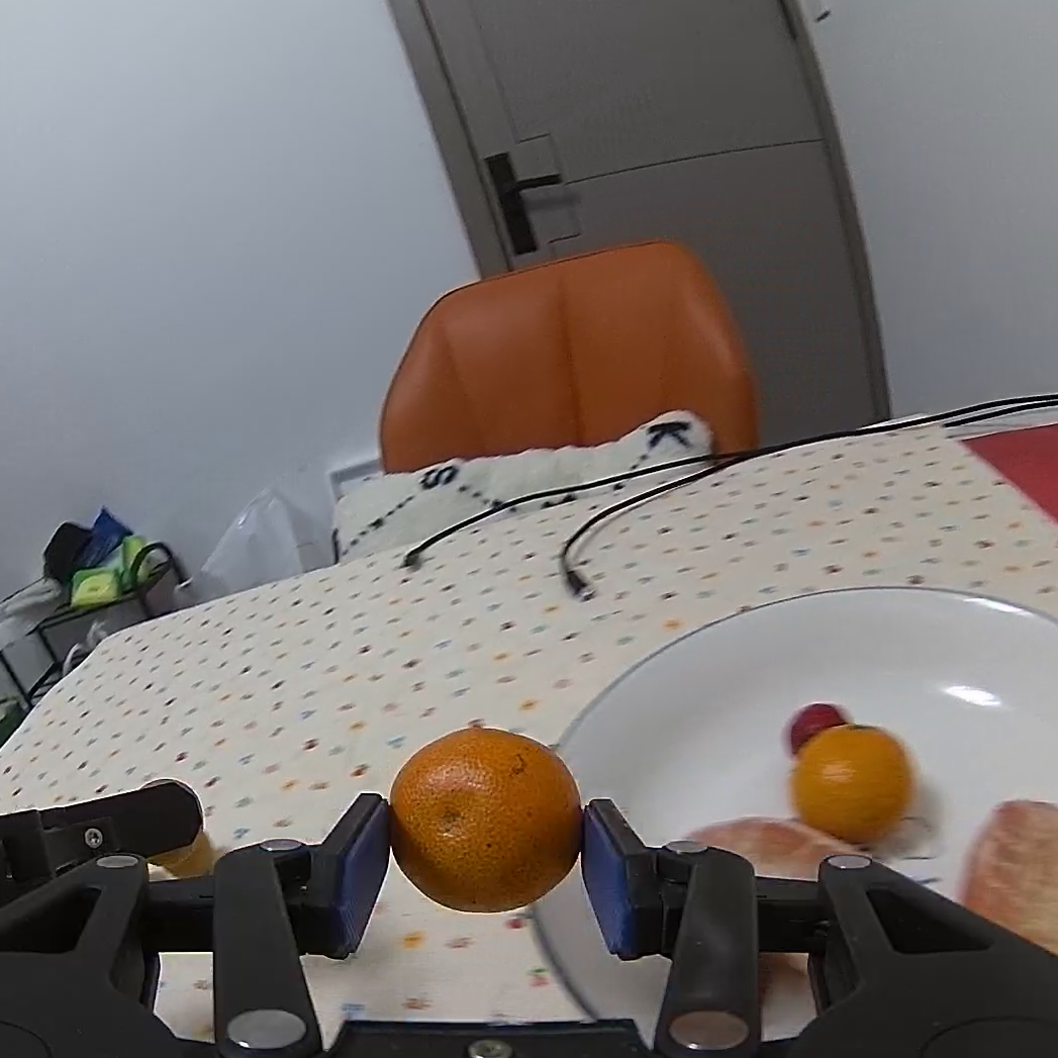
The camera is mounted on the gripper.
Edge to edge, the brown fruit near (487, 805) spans 33 millimetres.
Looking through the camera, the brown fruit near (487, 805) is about 124 millimetres away.
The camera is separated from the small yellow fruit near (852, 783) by 194 millimetres.
